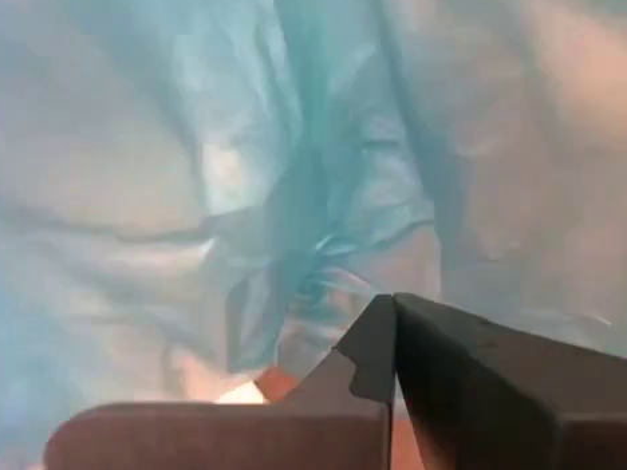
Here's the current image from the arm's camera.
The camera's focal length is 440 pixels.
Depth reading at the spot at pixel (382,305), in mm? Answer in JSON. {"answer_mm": 95}
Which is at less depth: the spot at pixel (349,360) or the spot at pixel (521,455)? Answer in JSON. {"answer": "spot at pixel (521,455)"}
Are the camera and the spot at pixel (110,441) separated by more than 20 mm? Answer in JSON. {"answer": true}
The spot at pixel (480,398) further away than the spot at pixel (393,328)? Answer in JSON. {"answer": false}
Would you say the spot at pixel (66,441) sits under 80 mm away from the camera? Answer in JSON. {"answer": true}
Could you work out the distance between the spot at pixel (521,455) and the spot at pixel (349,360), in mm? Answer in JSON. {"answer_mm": 39}
